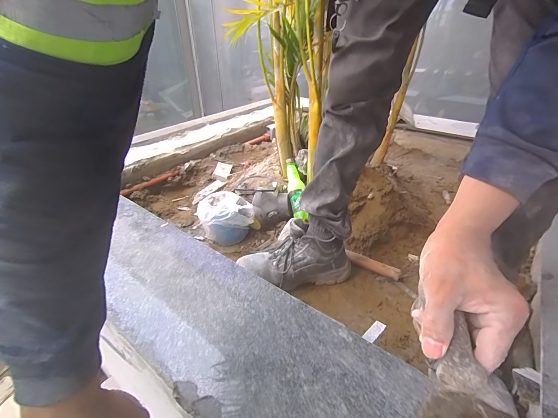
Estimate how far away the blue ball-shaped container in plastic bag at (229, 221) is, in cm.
83.6
